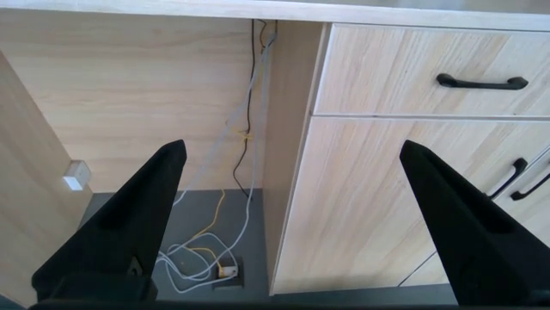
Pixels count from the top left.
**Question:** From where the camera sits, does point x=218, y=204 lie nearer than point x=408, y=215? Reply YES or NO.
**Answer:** NO.

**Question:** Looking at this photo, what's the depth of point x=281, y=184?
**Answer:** ~65.2 centimeters.

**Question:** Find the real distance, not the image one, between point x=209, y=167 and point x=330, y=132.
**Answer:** ~85.5 centimeters.

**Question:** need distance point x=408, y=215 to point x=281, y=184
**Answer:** ~27.3 centimeters.

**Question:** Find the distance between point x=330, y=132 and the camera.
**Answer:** ~41.9 centimeters.

